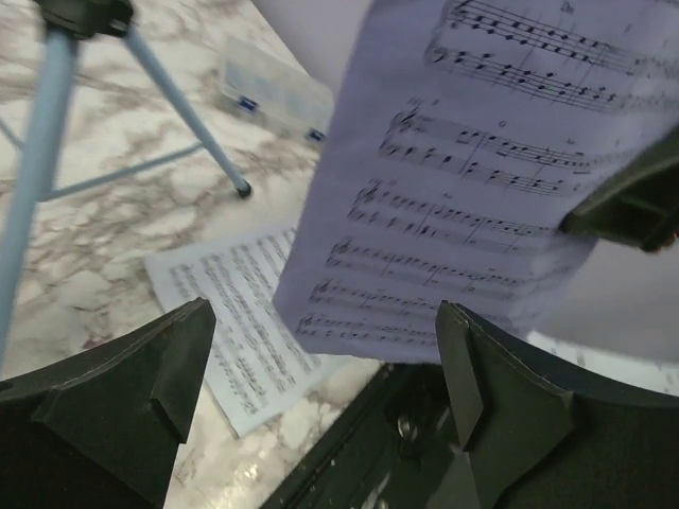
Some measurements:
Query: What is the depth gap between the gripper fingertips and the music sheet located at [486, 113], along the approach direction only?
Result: ~5.3 cm.
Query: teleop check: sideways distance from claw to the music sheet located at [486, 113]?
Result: Right 5.8 cm.
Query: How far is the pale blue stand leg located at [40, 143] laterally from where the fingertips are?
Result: Left 16.0 cm.
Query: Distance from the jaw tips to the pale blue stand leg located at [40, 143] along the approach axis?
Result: ~11.3 cm.
